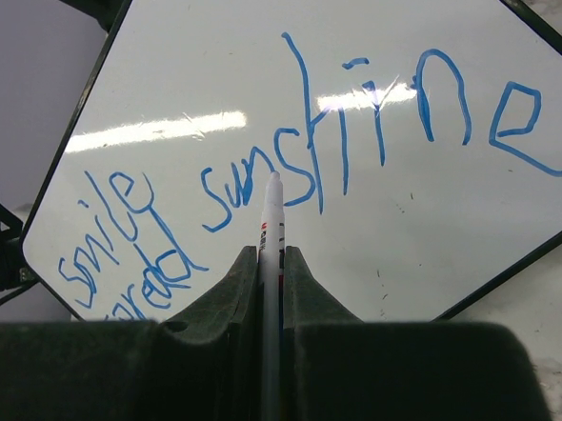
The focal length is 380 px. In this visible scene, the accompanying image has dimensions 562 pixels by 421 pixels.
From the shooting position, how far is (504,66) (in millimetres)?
185

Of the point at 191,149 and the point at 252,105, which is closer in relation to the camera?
the point at 252,105

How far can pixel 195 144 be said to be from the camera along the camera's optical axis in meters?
0.264

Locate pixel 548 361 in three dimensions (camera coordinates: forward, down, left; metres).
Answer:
(0.223, 0.092, -0.164)

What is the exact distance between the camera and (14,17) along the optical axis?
26.40 inches

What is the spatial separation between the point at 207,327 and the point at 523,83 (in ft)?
0.649

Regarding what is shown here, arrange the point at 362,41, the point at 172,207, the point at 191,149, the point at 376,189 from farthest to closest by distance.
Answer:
the point at 172,207 > the point at 191,149 > the point at 376,189 > the point at 362,41

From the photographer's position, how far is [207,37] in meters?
0.237

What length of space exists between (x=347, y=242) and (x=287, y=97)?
0.100 m

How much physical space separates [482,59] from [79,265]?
357 millimetres

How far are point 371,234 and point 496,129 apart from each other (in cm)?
9.3

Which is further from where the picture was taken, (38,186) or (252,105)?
(38,186)

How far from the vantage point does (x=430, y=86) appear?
0.657 feet

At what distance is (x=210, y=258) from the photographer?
0.291 meters

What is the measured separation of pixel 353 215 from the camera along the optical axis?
9.40 inches

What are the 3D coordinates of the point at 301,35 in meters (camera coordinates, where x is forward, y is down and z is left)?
(0.216, -0.102, -0.012)

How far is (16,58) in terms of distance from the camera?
0.676 meters

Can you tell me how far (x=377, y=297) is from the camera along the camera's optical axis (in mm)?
251

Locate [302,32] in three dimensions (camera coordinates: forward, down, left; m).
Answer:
(0.216, -0.104, -0.013)

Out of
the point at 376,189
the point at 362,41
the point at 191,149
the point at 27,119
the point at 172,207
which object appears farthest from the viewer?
the point at 27,119

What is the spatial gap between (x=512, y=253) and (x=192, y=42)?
0.235m

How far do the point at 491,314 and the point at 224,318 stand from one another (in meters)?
0.232

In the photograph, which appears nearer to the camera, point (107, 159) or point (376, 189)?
point (376, 189)
